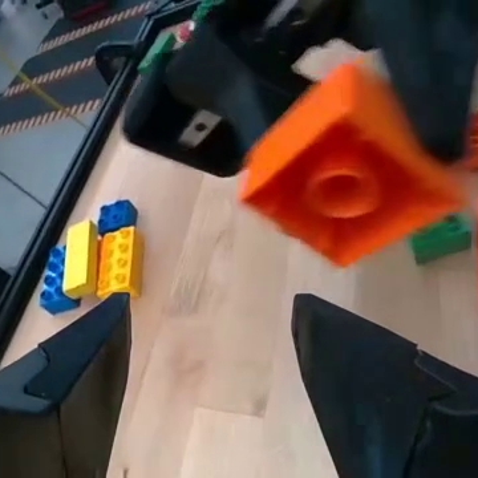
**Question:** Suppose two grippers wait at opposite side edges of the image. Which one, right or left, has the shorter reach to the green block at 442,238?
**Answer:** right

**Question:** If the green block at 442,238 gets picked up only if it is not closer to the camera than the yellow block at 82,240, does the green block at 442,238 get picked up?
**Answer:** no

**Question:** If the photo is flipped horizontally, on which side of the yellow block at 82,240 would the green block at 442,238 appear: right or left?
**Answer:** left

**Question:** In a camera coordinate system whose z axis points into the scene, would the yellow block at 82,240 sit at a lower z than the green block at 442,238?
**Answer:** no

